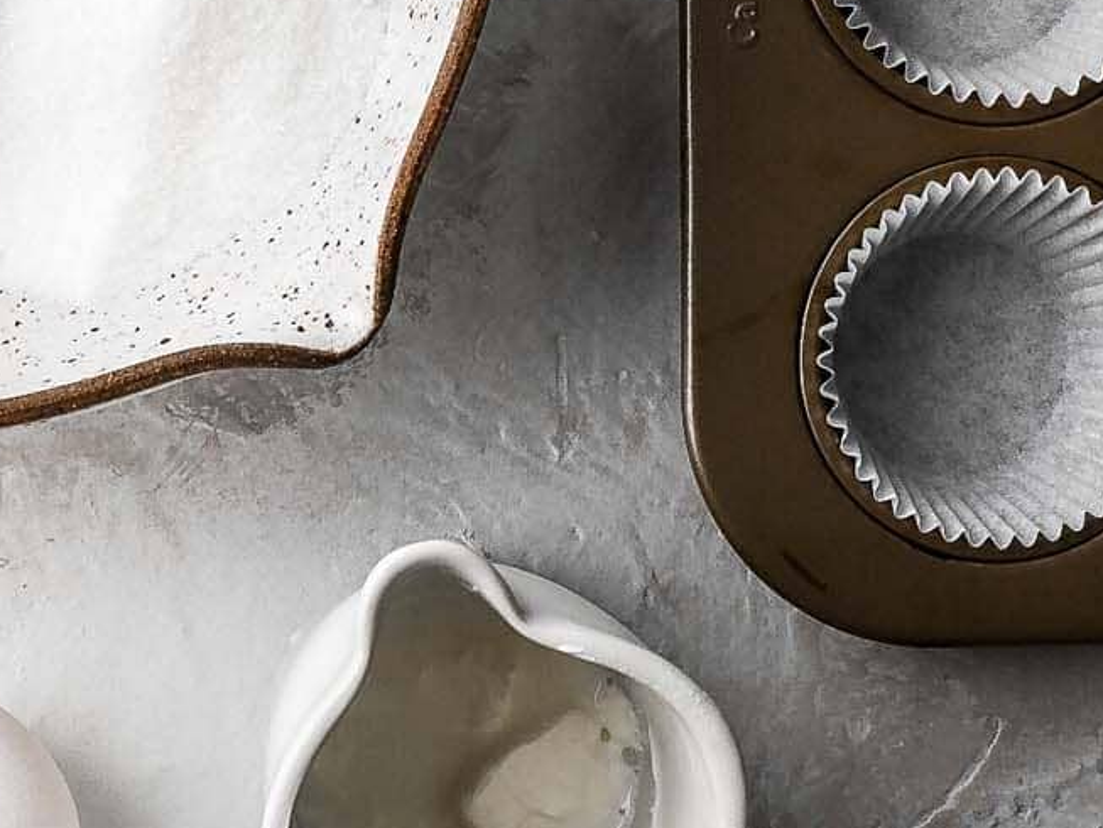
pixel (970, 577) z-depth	50.4 cm
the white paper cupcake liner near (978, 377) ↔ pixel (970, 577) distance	4.6 cm
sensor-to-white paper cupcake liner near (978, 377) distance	52.6 cm
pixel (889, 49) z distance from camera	49.9 cm
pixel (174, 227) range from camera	48.6 cm
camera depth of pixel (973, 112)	49.9 cm
